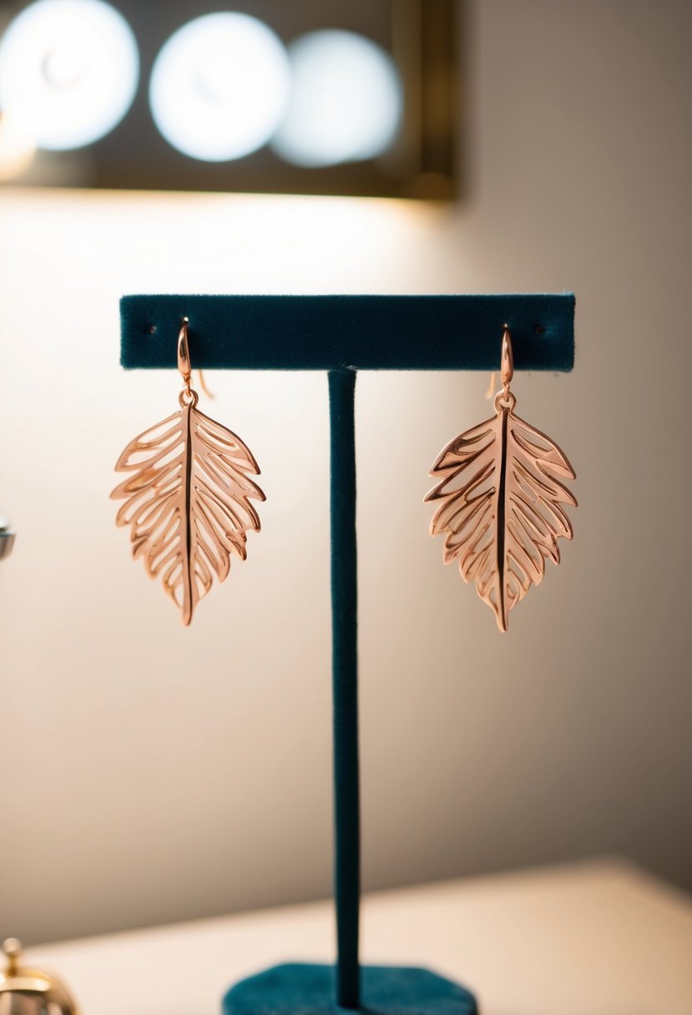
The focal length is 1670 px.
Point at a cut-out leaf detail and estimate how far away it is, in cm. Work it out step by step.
Location: (188, 502)
Opposite edges: (186, 405), (188, 623)
Apparent span = √((188 − 186)² + (623 − 405)²) = 218 px
Actual span ≈ 3.5 cm
Distance = focal length × actual span ÷ apparent span = 1670 × 3.5 ÷ 218 = 26.8 cm
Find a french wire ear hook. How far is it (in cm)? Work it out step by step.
Location: (187, 361)
Opposite edges: (182, 319), (207, 397)
Apparent span = √((207 − 182)² + (397 − 319)²) = 82 px
Actual span ≈ 1.3 cm
Distance = focal length × actual span ÷ apparent span = 1670 × 1.3 ÷ 82 = 26.5 cm
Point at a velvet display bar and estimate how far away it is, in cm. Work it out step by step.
Location: (349, 333)
Opposite edges: (123, 330), (571, 333)
Apparent span = √((571 − 123)² + (333 − 330)²) = 448 px
Actual span ≈ 7.2 cm
Distance = focal length × actual span ÷ apparent span = 1670 × 7.2 ÷ 448 = 26.8 cm
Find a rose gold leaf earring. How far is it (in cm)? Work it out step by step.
Location: (502, 501)
Opposite edges: (502, 628), (504, 327)
Apparent span = √((504 − 502)² + (628 − 327)²) = 301 px
Actual span ≈ 4.9 cm
Distance = focal length × actual span ÷ apparent span = 1670 × 4.9 ÷ 301 = 27.2 cm
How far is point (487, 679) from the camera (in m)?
0.367
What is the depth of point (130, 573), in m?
0.336
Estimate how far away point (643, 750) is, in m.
0.384
